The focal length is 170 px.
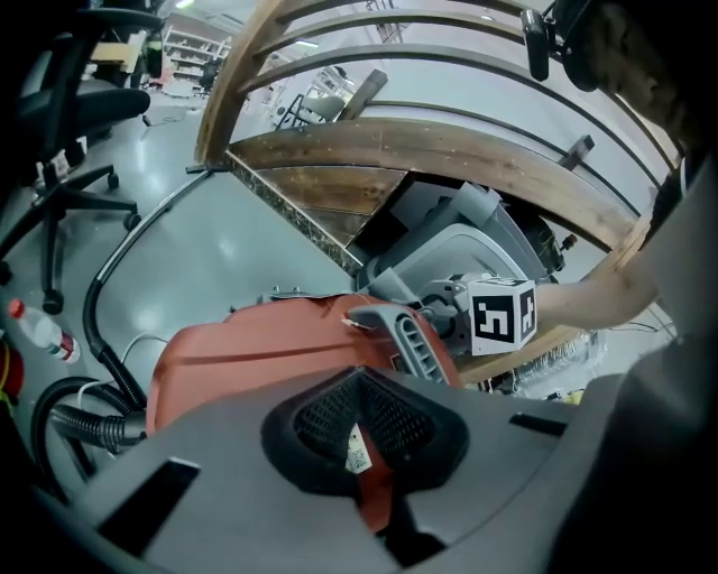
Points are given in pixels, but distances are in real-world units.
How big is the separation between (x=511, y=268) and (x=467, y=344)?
420 mm

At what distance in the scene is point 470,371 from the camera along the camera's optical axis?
72.7cm

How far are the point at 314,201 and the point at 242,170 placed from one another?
513 millimetres

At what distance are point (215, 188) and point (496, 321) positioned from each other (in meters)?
1.106

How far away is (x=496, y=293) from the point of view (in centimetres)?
14.4

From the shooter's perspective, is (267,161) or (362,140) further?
(267,161)

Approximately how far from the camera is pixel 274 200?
753mm

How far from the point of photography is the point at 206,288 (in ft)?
1.342

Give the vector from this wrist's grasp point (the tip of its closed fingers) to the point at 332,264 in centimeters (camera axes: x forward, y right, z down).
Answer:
(69.8, -13.4, -16.8)

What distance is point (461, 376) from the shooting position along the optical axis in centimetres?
76.3

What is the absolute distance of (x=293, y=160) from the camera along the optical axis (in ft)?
2.060

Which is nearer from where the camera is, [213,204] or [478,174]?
[478,174]

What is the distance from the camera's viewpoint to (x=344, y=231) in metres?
0.731

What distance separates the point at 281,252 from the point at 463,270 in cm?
69.1

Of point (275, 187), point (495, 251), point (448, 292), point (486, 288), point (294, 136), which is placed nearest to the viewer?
point (486, 288)

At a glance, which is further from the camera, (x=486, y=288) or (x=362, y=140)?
(x=362, y=140)

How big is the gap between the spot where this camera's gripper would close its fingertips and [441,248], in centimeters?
50.6

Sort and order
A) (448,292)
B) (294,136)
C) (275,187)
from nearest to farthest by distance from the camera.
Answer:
(448,292), (294,136), (275,187)

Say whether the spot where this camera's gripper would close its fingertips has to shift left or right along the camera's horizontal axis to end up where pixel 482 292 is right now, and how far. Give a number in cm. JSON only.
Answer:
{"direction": "right", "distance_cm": 12.5}

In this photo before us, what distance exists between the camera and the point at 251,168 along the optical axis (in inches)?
27.87

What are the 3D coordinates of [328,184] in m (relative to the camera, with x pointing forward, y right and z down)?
(0.641, -0.128, -0.434)

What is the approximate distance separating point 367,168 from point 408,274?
0.426m

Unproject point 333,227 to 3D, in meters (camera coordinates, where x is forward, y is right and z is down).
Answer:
(0.738, -0.113, -0.275)

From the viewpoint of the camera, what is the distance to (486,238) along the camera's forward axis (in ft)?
1.419

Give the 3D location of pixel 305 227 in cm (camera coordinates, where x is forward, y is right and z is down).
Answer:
(77.5, -25.6, -29.5)

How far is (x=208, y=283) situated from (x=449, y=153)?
87.8 cm
